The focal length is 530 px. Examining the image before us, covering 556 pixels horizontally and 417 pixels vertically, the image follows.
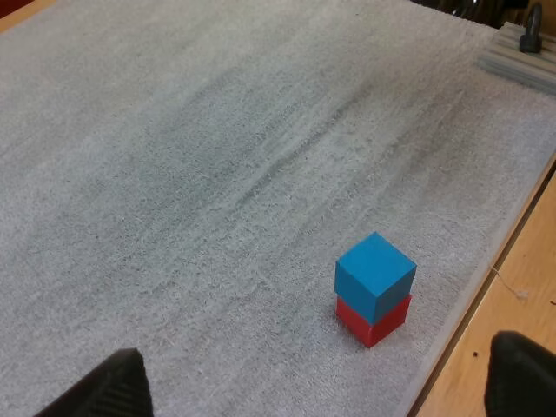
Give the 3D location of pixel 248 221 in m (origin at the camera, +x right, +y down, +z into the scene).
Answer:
(-0.038, 0.003, 0.491)

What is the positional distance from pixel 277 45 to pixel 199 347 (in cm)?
40.7

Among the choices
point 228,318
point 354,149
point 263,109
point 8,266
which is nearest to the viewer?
point 228,318

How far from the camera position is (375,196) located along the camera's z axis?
19.85 inches

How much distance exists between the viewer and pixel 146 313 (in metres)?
0.434

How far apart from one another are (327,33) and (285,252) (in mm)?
342

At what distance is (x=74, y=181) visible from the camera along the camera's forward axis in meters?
0.529

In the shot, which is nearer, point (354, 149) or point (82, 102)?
point (354, 149)

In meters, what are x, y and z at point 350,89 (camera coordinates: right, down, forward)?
(0.070, -0.148, 0.606)

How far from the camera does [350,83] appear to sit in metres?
0.612

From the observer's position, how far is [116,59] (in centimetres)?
65.6

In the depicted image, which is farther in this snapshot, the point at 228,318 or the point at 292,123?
the point at 292,123

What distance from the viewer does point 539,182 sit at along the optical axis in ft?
1.674

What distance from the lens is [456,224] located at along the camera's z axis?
0.481 m

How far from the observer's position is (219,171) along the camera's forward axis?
0.531m

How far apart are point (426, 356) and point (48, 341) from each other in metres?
0.294

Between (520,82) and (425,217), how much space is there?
235mm

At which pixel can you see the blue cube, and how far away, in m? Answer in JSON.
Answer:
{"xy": [373, 276], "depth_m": 0.357}

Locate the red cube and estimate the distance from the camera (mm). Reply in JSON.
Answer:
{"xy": [385, 327], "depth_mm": 398}
